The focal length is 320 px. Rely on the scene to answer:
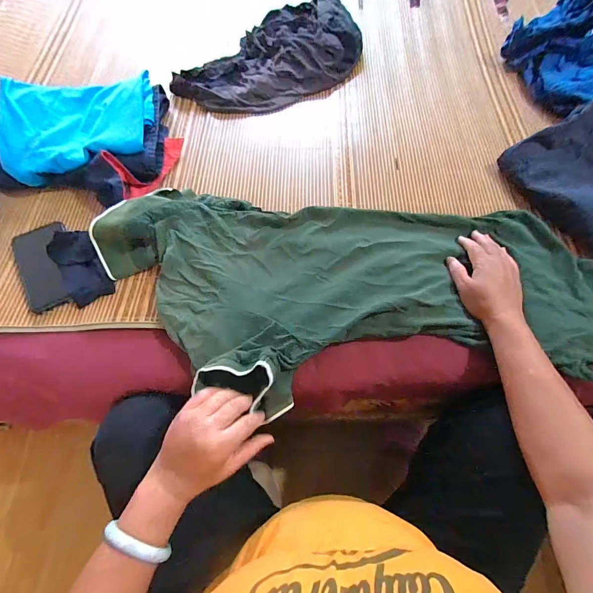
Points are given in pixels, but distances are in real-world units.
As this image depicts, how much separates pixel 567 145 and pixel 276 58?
0.603 meters

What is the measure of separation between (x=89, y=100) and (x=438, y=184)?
68.8 centimetres

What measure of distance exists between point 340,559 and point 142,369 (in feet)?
1.155

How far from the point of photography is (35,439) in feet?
2.742

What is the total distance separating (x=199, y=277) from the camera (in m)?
0.490

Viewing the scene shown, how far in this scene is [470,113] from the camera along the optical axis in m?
0.677

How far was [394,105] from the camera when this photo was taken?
2.269ft

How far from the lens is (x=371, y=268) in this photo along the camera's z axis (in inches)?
18.70

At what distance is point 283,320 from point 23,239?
1.454ft

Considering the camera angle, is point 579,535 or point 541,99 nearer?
point 579,535

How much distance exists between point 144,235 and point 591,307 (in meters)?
0.667

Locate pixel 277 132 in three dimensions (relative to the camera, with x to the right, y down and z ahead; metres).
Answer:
(-0.034, -0.322, 0.650)

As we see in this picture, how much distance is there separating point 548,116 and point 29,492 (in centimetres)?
146.9

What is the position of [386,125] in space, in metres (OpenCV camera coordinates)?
(0.187, -0.347, 0.653)

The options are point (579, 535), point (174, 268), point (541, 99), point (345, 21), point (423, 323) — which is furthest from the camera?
point (345, 21)

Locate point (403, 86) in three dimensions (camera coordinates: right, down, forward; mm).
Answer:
(246, -470, 722)

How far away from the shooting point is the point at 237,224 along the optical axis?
52.9 centimetres

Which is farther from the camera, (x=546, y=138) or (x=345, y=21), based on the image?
(x=345, y=21)

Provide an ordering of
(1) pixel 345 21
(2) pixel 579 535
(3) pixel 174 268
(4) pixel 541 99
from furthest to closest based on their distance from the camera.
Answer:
(1) pixel 345 21 → (4) pixel 541 99 → (3) pixel 174 268 → (2) pixel 579 535

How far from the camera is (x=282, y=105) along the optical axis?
2.239 feet

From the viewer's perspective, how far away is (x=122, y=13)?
85.4cm

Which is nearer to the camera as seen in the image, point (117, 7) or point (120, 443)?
point (120, 443)

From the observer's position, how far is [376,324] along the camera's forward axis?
434mm
